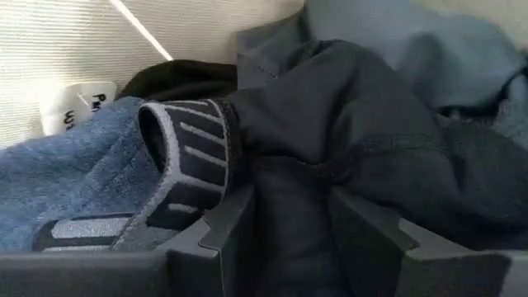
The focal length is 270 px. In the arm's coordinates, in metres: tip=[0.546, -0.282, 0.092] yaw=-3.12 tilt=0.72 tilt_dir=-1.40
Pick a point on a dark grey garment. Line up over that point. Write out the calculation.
Dark grey garment: at (289, 206)
Spot straight below the gripper: (291, 195)
Error right in the image ≈ -0.001 m
Error up in the image ≈ -0.005 m
Image right, in the arm's axes = (cos(yaw), sin(yaw)) = (cos(-3.12), sin(-3.12)) = (-1.000, -0.022)
Image up, in the arm's axes = (-sin(yaw), cos(yaw)) = (0.022, -1.000)
Move = error right × image right + error up × image up = -0.001 × (-1.000, -0.022) + (-0.005) × (0.022, -1.000) = (0.001, 0.005) m
Target = tip + move = (0.546, -0.282) + (0.001, 0.005) = (0.547, -0.277) m
Length of the move = √(0.001² + 0.005²) = 0.005 m
Lined up to begin with (within 0.02 m)? 0.005 < 0.02, so yes
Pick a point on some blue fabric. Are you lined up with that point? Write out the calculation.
Blue fabric: at (74, 164)
Spot straight below the gripper: (291, 195)
Error right in the image ≈ -0.094 m
Error up in the image ≈ 0.014 m
Image right, in the arm's axes = (cos(yaw), sin(yaw)) = (cos(-3.12), sin(-3.12)) = (-1.000, -0.022)
Image up, in the arm's axes = (-sin(yaw), cos(yaw)) = (0.022, -1.000)
Move = error right × image right + error up × image up = -0.094 × (-1.000, -0.022) + 0.014 × (0.022, -1.000) = (0.094, -0.012) m
Target = tip + move = (0.546, -0.282) + (0.094, -0.012) = (0.640, -0.294) m
Length of the move = √(0.094² + (-0.012)²) = 0.095 m
Lined up (within 0.02 m)? 0.095 ≥ 0.02, so no
